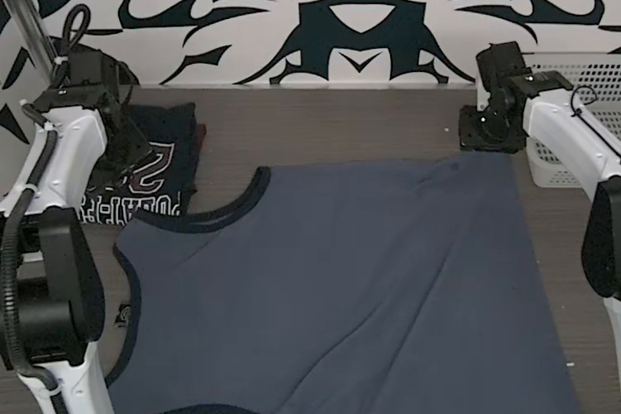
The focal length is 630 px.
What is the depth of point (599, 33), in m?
1.191
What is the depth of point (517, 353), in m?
0.896
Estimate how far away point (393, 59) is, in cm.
123.5
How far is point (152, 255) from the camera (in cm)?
98.3
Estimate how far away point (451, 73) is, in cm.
126.0
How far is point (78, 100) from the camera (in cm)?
69.4
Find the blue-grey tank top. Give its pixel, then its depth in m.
(417, 307), 0.929 m
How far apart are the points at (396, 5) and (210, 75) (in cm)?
39.5
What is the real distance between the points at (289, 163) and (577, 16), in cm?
59.6
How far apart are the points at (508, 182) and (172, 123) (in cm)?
60.4
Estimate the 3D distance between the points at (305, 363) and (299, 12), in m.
0.619
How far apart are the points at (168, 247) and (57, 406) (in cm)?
42.5
